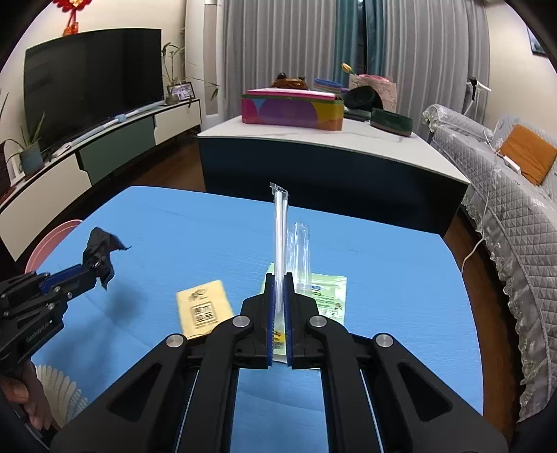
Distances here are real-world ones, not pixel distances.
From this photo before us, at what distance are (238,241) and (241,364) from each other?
0.243m

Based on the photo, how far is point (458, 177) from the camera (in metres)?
0.311

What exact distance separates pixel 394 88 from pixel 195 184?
1.093 meters

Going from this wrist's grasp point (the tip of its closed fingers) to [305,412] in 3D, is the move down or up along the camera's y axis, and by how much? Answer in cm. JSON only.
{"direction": "down", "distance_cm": 12.5}

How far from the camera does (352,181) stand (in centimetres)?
38.6

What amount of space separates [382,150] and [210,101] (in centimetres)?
180.1

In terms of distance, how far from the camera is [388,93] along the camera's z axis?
26.24 inches

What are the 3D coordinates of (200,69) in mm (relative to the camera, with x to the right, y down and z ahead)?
(-676, -1381, 1394)

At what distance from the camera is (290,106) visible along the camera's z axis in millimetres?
427

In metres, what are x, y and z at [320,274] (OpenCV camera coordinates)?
(0.052, 0.057, 0.260)

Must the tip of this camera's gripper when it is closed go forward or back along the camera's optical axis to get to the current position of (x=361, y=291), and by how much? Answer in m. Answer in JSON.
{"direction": "forward", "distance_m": 0.110}

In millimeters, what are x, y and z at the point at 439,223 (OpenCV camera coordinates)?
(356, -11, 377)

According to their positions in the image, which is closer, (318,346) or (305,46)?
(318,346)

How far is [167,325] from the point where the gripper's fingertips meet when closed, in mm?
156

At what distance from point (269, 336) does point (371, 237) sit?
0.285 meters

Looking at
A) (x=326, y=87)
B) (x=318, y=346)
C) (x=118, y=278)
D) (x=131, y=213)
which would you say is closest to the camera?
(x=318, y=346)

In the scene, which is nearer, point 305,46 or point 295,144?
point 295,144

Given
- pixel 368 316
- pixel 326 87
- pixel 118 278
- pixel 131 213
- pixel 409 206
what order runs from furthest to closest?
pixel 326 87 → pixel 409 206 → pixel 131 213 → pixel 118 278 → pixel 368 316

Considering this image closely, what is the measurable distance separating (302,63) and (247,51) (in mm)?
591

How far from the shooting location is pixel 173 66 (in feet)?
4.297

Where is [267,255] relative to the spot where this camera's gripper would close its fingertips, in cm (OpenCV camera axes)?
(-1.6, 0.0, 15.4)

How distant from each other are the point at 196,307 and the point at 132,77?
1.581m

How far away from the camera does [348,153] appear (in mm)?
355

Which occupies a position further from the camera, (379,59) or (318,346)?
(379,59)

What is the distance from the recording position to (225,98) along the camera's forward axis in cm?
183.1

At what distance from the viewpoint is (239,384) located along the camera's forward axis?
0.512 ft

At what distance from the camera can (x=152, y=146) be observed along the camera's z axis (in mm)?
1177
